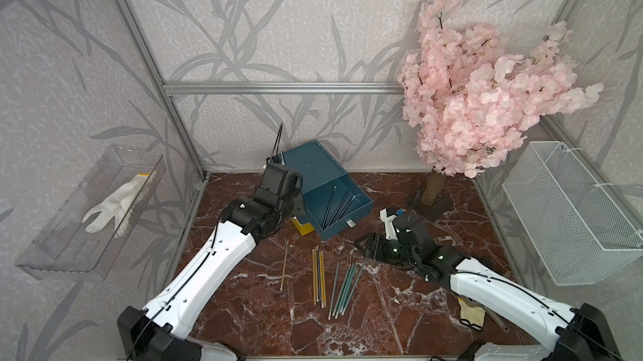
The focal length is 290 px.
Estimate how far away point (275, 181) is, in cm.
54.6
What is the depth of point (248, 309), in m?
0.867
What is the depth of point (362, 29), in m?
0.849
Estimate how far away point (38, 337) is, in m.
0.574
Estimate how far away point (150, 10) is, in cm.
79.8
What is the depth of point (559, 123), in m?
0.839
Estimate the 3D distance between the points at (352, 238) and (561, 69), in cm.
71.6
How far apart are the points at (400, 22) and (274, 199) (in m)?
0.663
